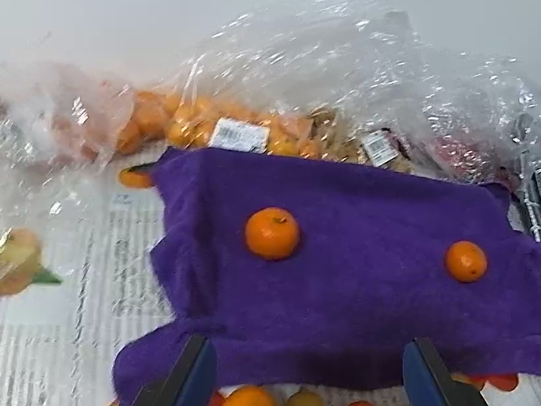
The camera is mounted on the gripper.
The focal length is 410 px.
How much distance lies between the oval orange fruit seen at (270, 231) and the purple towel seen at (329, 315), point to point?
3.1 inches

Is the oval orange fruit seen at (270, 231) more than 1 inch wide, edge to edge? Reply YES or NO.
YES

